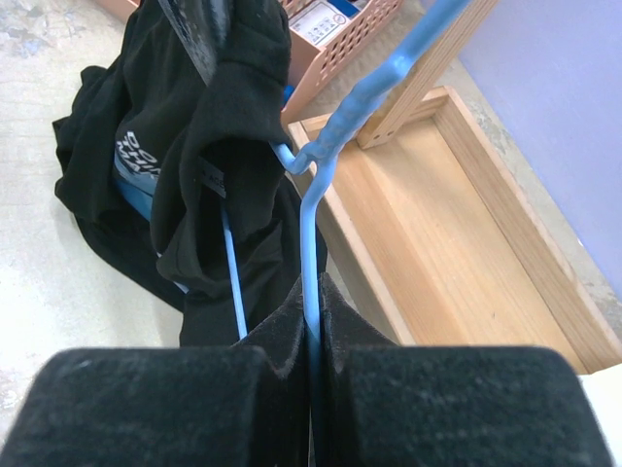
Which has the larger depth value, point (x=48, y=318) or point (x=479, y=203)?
point (x=479, y=203)
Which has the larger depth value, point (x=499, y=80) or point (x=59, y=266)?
point (x=499, y=80)
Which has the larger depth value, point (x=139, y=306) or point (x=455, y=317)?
point (x=455, y=317)
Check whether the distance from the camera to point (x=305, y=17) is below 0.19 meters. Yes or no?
No
